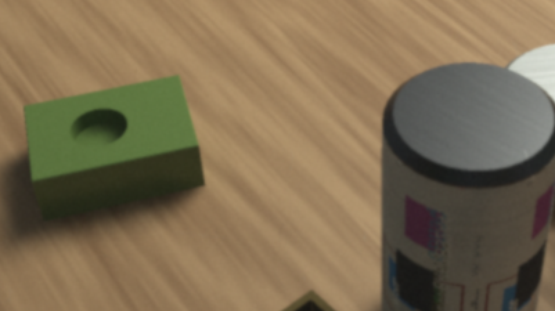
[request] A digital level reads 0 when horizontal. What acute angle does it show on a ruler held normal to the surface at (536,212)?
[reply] 0°
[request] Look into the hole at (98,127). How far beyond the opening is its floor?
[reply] 1 cm
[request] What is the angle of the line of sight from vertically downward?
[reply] 46°
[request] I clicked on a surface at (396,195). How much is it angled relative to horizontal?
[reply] 90°
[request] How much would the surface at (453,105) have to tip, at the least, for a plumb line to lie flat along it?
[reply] 90°
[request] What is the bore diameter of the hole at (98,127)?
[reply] 3 cm
